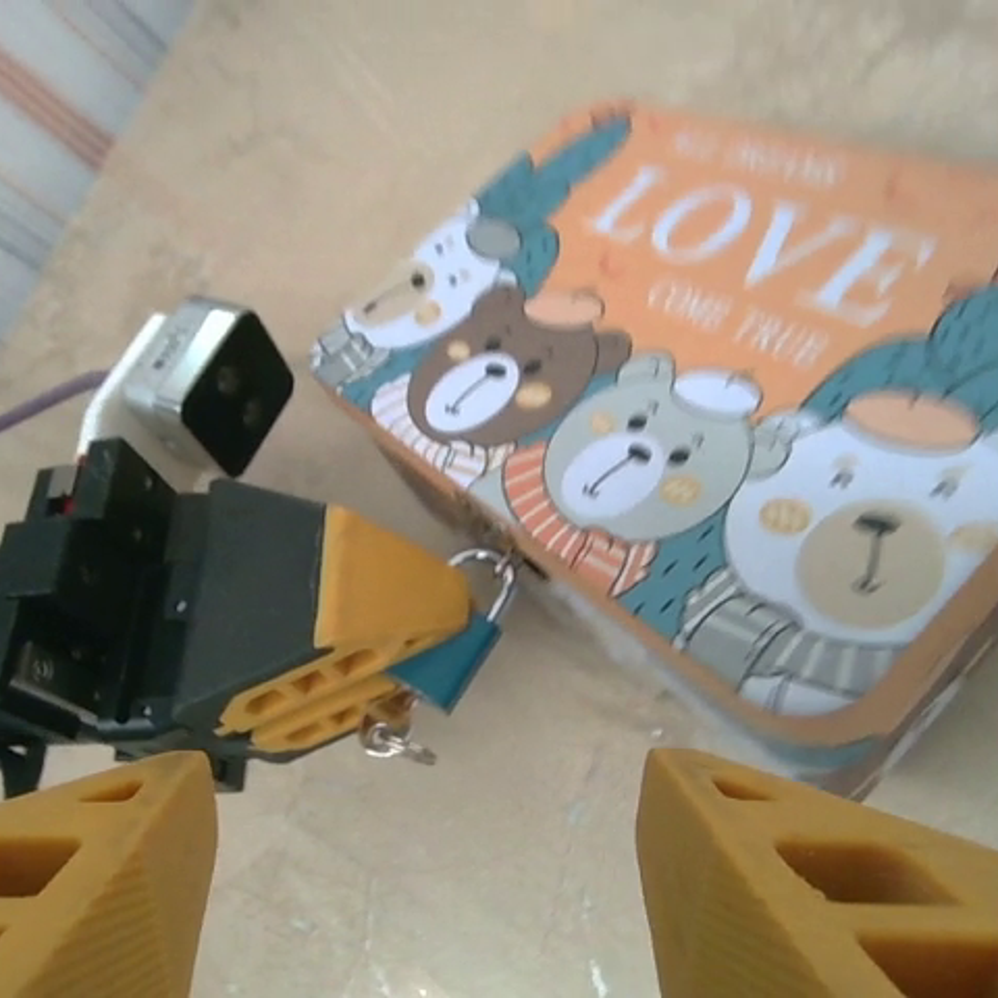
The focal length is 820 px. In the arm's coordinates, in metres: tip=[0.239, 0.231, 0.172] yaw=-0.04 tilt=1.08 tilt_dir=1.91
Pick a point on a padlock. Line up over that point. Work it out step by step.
Padlock: pixel (458, 660)
Where the gripper would land: (684, 856)
Offset right in the image ≈ -0.042 m
Offset up in the image ≈ 0.042 m
Image right, in the arm's axes = (cos(yaw), sin(yaw)) = (cos(-0.04), sin(-0.04)) = (0.999, -0.040)
Image up, in the arm's axes = (-sin(yaw), cos(yaw)) = (0.040, 0.999)
Move = offset right × image right + offset up × image up = -0.042 × (0.999, -0.040) + 0.042 × (0.040, 0.999) = (-0.040, 0.044) m
Goal = tip + move = (0.239, 0.231) + (-0.040, 0.044) = (0.199, 0.275) m
Distance to move = √((-0.040)² + 0.044²) = 0.059 m
Already lined up (within 0.02 m)? 0.059 ≥ 0.02, so no
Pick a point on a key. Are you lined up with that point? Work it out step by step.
Key: pixel (394, 737)
Where the gripper would land: (684, 856)
Offset right in the image ≈ -0.059 m
Offset up in the image ≈ 0.028 m
Image right, in the arm's axes = (cos(yaw), sin(yaw)) = (cos(-0.04), sin(-0.04)) = (0.999, -0.040)
Image up, in the arm's axes = (-sin(yaw), cos(yaw)) = (0.040, 0.999)
Move = offset right × image right + offset up × image up = -0.059 × (0.999, -0.040) + 0.028 × (0.040, 0.999) = (-0.058, 0.030) m
Goal = tip + move = (0.239, 0.231) + (-0.058, 0.030) = (0.181, 0.261) m
Distance to move = √((-0.058)² + 0.030²) = 0.065 m
Lined up (within 0.02 m)? 0.065 ≥ 0.02, so no
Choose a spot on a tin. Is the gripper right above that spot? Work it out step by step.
Tin: pixel (759, 396)
Where the gripper would land: (684, 856)
Offset right in the image ≈ 0.031 m
Offset up in the image ≈ 0.092 m
Image right, in the arm's axes = (cos(yaw), sin(yaw)) = (cos(-0.04), sin(-0.04)) = (0.999, -0.040)
Image up, in the arm's axes = (-sin(yaw), cos(yaw)) = (0.040, 0.999)
Move = offset right × image right + offset up × image up = 0.031 × (0.999, -0.040) + 0.092 × (0.040, 0.999) = (0.035, 0.091) m
Goal = tip + move = (0.239, 0.231) + (0.035, 0.091) = (0.274, 0.322) m
Distance to move = √(0.035² + 0.091²) = 0.097 m
Lined up (within 0.02 m)? 0.097 ≥ 0.02, so no
